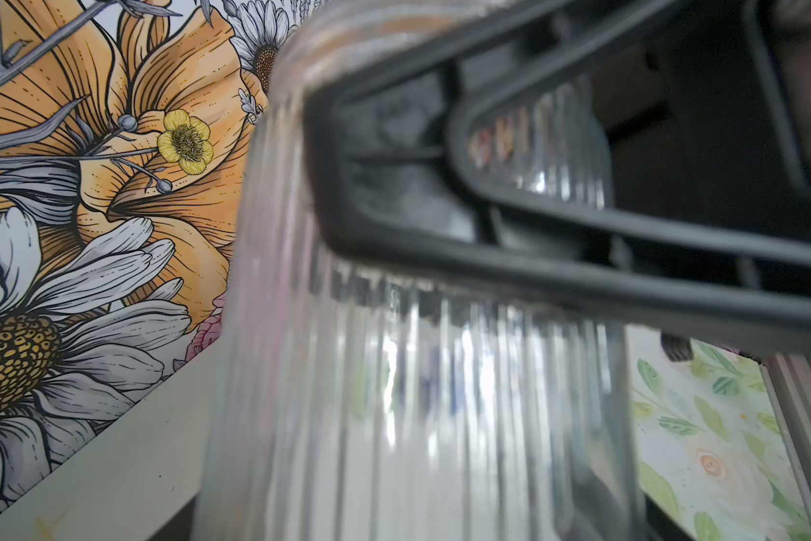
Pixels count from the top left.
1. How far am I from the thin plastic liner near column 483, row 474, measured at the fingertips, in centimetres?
It measures 4.5 cm.
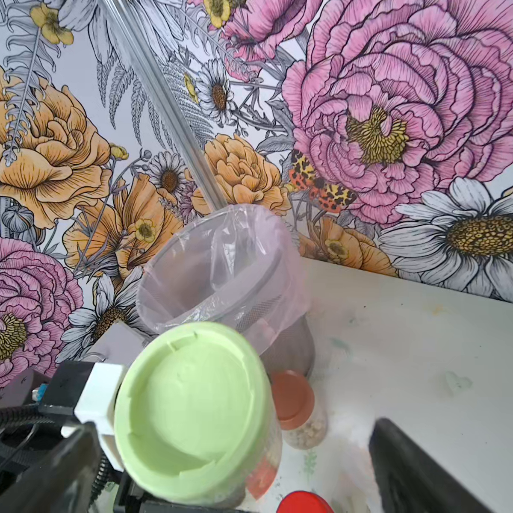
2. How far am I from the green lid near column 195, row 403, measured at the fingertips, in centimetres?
It measures 6.2 cm.
